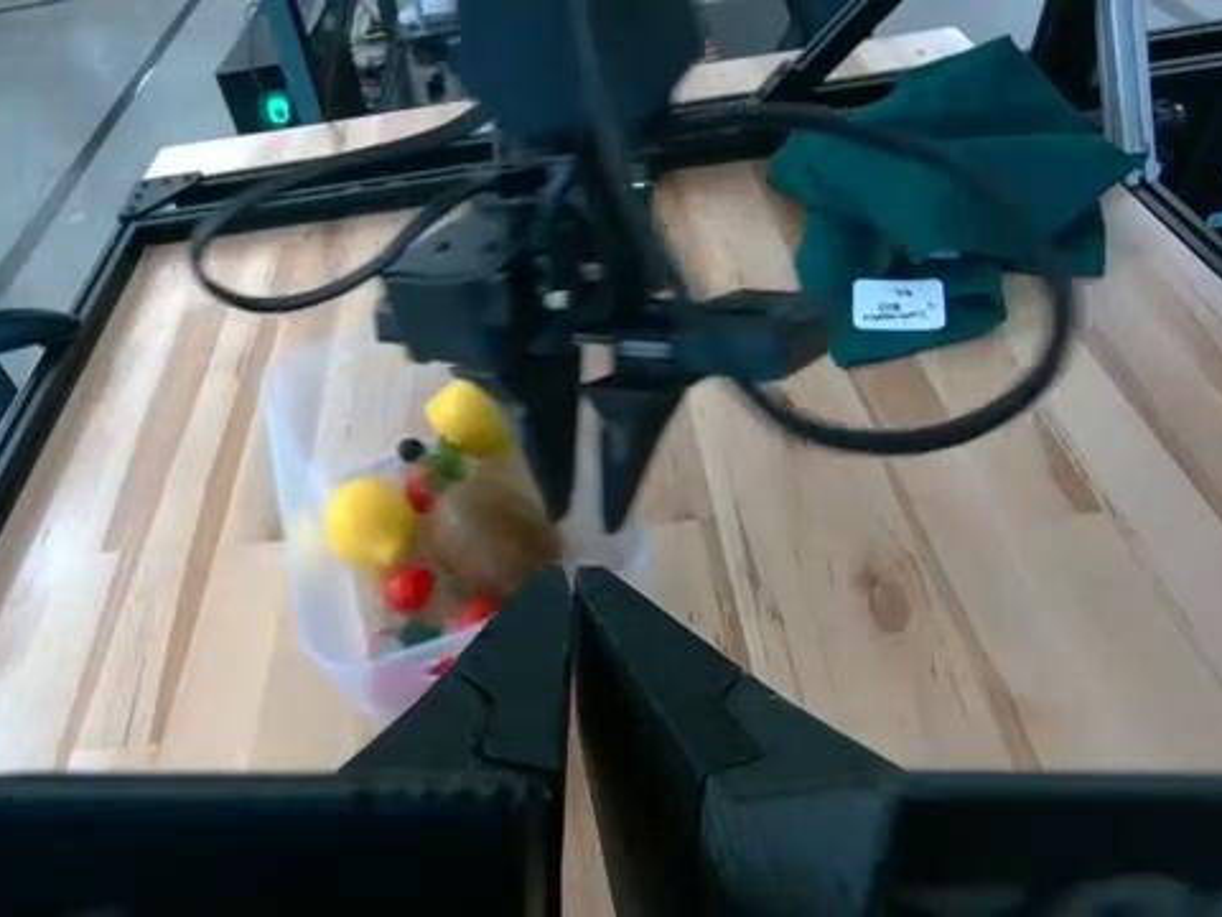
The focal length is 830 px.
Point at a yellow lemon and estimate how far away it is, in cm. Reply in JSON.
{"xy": [367, 508], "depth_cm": 38.4}
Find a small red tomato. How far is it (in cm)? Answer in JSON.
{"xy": [408, 587], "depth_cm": 37.5}
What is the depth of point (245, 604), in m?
0.41
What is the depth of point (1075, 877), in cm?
3.7
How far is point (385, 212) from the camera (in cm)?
65.3
